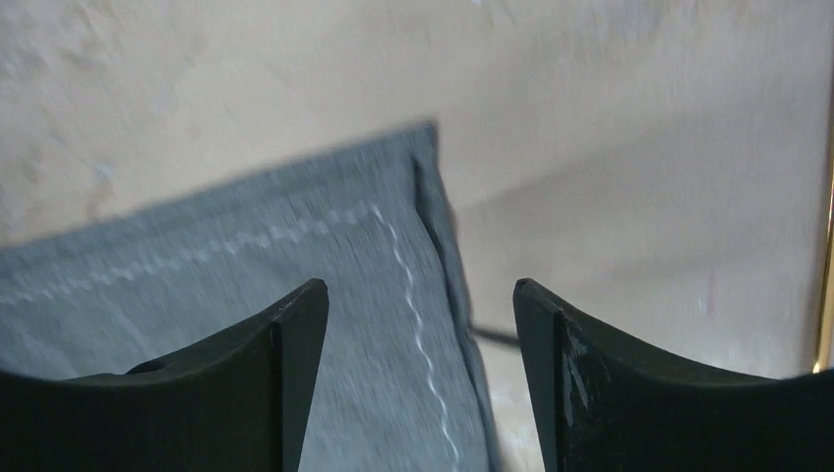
For the fingertips to be even with the cloth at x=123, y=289, the arm must advance 7.2cm.
To be in line with the cloth, the fingertips should slide 20.2cm to the left.
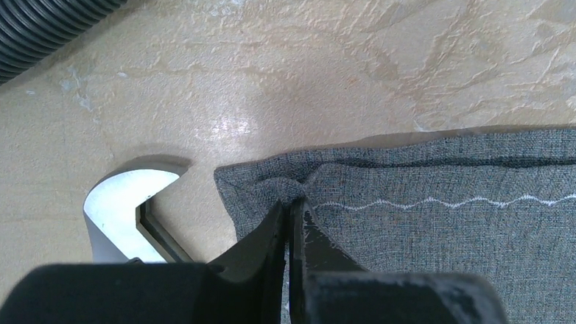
For the fingertips to be even with the black ribbed hose, the arm must advance 2.8cm.
To be in line with the black ribbed hose, the fingertips should slide 8.1cm to the left.
